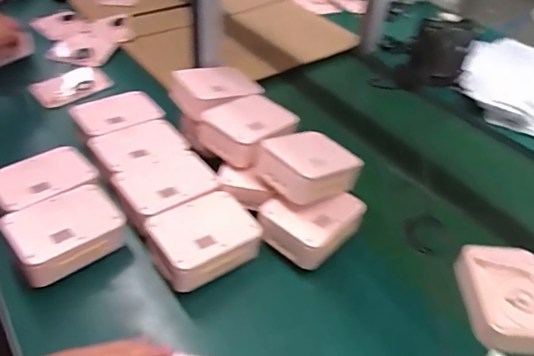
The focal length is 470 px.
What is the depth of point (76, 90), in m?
0.939
